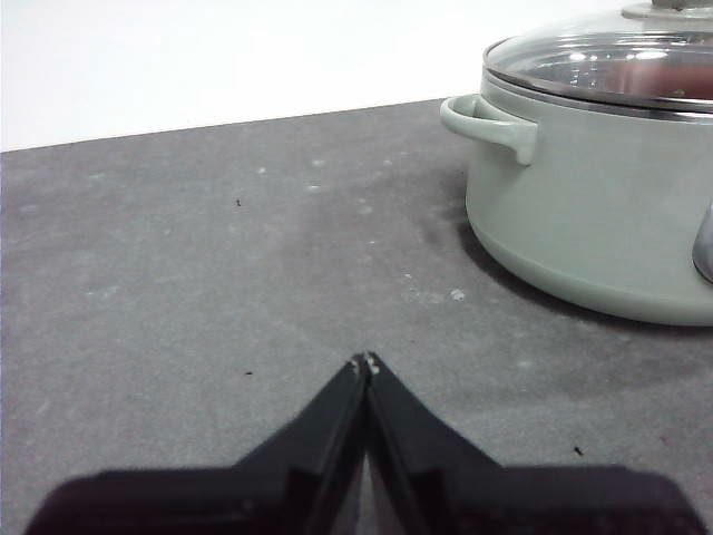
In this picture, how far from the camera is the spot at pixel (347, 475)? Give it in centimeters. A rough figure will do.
Its depth is about 10 cm.

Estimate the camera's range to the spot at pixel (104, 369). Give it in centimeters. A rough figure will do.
It's 31 cm away.

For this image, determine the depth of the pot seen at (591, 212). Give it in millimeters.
It's 283 mm away.

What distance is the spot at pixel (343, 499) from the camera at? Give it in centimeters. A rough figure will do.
Maybe 10 cm.

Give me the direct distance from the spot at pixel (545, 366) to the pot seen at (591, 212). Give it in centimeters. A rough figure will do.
It comes to 9 cm.

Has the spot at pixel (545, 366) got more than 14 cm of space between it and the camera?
Yes.

